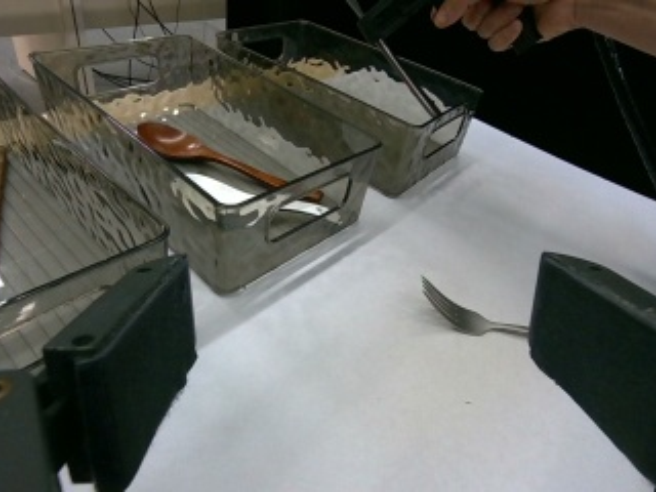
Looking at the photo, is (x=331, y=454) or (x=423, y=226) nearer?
(x=331, y=454)

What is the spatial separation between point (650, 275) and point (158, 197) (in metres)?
0.429

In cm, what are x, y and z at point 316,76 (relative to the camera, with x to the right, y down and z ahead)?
(-1.5, -23.0, 60.4)

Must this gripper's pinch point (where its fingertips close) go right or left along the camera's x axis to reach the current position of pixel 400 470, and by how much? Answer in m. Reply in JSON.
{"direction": "right", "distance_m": 0.029}

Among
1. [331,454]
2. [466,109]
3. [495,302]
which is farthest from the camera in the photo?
[466,109]

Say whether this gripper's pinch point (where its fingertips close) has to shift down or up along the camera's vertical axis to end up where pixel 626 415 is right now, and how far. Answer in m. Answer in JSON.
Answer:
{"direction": "down", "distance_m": 0.022}

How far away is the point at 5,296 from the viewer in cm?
26.9

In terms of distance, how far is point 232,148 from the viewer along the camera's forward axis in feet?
1.449

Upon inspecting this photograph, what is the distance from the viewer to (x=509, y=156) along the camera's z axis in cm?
54.3

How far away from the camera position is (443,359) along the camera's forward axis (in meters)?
0.293

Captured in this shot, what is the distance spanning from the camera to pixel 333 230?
1.183ft

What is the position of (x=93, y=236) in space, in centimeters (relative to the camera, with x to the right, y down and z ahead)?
(-16.7, -0.7, 31.5)

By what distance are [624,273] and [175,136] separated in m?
0.427

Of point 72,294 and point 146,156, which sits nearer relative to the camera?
point 72,294

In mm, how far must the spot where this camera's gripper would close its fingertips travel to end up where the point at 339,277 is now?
221

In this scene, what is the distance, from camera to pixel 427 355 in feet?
0.962

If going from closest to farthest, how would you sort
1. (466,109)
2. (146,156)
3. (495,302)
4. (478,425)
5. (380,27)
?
(478,425)
(146,156)
(495,302)
(380,27)
(466,109)

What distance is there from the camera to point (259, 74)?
1.342 ft

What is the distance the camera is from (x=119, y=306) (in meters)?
0.076

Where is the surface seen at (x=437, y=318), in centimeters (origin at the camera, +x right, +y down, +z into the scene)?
(7.9, 5.2, 31.9)

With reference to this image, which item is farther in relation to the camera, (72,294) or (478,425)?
(478,425)

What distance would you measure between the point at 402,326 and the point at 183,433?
0.509 feet

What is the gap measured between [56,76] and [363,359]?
12.46 inches

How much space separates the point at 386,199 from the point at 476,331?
0.523 feet

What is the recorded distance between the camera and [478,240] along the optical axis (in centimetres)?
40.0

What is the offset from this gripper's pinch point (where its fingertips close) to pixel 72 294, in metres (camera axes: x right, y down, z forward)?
(-0.125, 0.014, 0.087)
